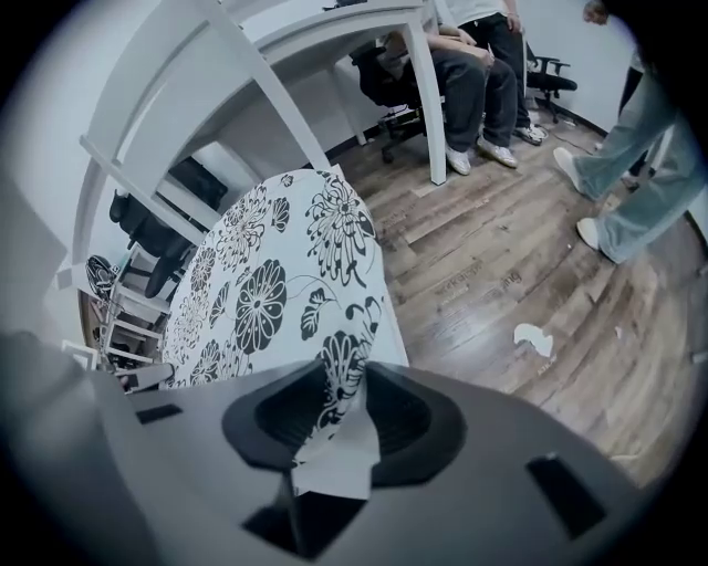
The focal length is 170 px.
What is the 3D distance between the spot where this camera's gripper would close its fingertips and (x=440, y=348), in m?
0.438

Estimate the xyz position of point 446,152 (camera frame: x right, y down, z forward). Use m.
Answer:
(0.447, -0.620, 0.614)

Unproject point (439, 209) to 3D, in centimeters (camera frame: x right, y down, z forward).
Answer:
(36.1, -30.0, 61.4)

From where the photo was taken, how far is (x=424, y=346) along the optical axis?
1.479 feet

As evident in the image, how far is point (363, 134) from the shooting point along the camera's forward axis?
3.589ft

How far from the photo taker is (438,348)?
0.432 meters

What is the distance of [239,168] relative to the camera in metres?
0.970

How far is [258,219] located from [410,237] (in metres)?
0.551

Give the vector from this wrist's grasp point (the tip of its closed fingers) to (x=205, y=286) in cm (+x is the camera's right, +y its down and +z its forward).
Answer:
(-23.0, -4.5, 11.2)

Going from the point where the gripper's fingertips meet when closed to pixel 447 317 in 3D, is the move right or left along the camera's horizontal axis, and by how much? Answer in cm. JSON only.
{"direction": "right", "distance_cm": 29.1}

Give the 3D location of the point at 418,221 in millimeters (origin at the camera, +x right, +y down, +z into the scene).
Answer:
(269, -245, 630)

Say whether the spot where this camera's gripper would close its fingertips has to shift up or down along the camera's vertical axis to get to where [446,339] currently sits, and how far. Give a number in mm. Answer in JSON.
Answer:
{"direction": "down", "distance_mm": 115}

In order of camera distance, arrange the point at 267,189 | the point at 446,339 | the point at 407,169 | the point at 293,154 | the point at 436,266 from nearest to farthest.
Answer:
the point at 267,189 < the point at 446,339 < the point at 436,266 < the point at 407,169 < the point at 293,154

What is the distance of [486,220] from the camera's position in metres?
0.515

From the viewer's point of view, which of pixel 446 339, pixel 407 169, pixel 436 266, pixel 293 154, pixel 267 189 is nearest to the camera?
pixel 267 189

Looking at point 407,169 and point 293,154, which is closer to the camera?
point 407,169

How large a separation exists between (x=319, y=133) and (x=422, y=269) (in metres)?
1.299

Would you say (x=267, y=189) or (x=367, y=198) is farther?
(x=367, y=198)

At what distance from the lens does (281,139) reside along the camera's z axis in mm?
954

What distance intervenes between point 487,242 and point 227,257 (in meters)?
0.718

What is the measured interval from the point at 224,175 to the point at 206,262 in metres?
1.262

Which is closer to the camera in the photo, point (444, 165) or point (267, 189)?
point (267, 189)

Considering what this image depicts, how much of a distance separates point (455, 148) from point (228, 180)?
1501mm

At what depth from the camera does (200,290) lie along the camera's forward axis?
0.221 m

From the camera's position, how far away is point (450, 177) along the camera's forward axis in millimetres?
663

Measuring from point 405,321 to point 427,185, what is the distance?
648 millimetres

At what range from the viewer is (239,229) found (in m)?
0.220
